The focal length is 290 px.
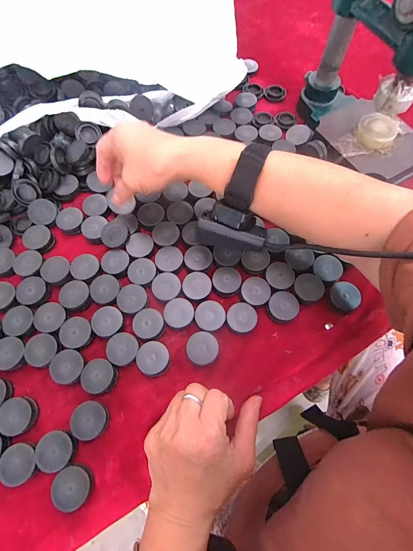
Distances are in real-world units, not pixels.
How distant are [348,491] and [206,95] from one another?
0.478m

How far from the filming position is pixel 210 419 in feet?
0.773

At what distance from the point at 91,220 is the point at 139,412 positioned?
9.03 inches

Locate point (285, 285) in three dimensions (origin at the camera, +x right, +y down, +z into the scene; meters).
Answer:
(0.088, 0.011, 0.319)

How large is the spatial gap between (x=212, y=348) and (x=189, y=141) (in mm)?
202

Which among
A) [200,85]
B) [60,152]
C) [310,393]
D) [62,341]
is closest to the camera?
[62,341]

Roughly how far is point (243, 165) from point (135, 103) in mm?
246

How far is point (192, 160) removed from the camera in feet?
0.848

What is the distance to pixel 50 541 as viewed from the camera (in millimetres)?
245

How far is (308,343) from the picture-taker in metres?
0.308

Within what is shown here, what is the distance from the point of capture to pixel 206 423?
0.767ft

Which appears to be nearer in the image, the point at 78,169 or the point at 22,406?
the point at 22,406

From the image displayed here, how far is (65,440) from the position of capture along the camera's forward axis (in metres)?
0.264

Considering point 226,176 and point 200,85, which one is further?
point 200,85

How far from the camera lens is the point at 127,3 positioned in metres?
0.379

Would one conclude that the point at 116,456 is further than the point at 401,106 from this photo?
No

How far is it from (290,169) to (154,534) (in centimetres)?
31.4

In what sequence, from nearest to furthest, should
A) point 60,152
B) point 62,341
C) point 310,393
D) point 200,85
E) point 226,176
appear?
point 226,176
point 62,341
point 60,152
point 200,85
point 310,393

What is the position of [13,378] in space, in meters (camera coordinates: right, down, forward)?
(-0.198, 0.106, 0.292)

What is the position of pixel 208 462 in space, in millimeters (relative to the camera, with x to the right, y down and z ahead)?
(1, 144, 220)

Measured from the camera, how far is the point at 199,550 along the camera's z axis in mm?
221

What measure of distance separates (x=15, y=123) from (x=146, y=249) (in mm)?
243

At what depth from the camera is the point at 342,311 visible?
1.028ft
